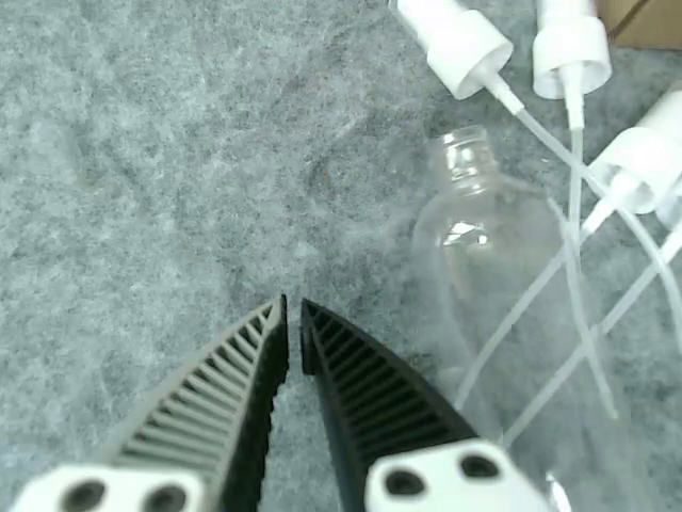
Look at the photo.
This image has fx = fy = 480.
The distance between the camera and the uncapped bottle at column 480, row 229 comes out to 154 mm.
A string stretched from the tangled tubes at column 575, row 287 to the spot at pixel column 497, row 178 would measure 42 mm.
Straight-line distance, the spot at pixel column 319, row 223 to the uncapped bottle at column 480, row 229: 53 mm.
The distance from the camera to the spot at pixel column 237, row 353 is 106 mm.
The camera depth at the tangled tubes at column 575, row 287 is 151 mm.
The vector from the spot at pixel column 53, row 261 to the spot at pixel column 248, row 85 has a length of 90 mm.
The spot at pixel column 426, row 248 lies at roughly 157 mm from the camera.
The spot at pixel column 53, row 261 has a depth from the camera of 162 mm.
